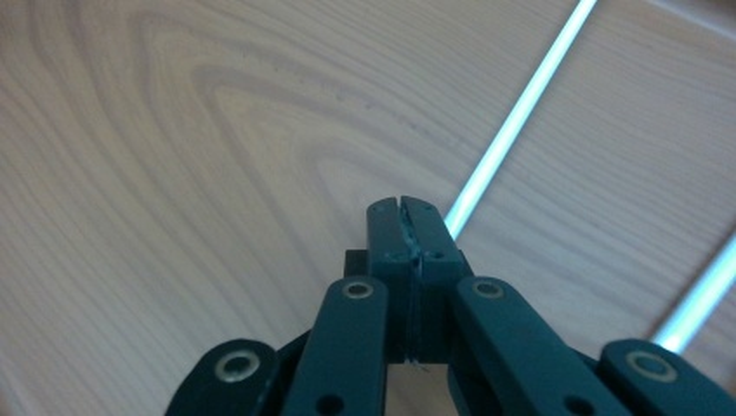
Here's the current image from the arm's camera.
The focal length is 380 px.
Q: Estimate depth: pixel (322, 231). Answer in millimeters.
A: approximately 125 mm
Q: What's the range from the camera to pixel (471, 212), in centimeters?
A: approximately 11.6 cm
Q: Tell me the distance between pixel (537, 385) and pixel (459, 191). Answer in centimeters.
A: approximately 7.6 cm
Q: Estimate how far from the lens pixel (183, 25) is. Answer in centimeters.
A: approximately 16.3 cm
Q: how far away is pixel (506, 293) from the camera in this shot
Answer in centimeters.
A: approximately 6.9 cm
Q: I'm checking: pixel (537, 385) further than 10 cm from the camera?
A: nope
